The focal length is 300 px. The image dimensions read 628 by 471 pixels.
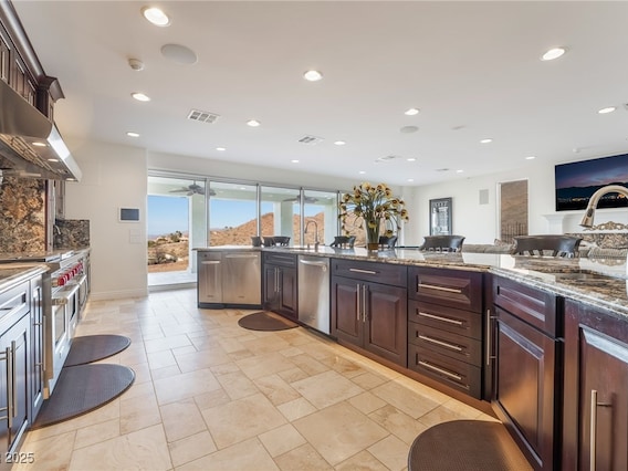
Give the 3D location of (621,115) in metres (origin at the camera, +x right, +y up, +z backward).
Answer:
(4.21, 1.64, -3.97)

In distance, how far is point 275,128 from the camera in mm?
4623

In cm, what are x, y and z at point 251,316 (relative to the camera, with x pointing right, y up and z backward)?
(-83, -109, -408)

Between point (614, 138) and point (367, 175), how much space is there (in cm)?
501

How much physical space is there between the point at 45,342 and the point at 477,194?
9.41m

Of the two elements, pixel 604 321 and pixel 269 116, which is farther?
pixel 269 116

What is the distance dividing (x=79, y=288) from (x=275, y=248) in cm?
222

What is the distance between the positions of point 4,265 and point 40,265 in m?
0.18

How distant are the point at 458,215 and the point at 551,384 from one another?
876cm

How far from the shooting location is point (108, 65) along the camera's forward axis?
290 centimetres

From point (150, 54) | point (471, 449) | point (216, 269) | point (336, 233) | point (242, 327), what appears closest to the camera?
point (471, 449)

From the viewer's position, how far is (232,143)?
541 cm

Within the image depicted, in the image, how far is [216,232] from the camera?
6.79m

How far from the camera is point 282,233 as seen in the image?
7912mm

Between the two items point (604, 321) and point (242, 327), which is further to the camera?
point (242, 327)

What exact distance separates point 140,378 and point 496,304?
2.58m

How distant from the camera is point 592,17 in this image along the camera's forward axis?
2.13 m

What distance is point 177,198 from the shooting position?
6601 mm

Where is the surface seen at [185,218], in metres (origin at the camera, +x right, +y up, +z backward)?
(-2.79, 0.37, -6.68)

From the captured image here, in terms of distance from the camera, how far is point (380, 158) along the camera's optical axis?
256 inches

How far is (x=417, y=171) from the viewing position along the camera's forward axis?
25.9ft

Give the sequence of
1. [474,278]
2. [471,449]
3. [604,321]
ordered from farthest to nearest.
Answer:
1. [474,278]
2. [471,449]
3. [604,321]

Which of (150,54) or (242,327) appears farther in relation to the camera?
(242,327)
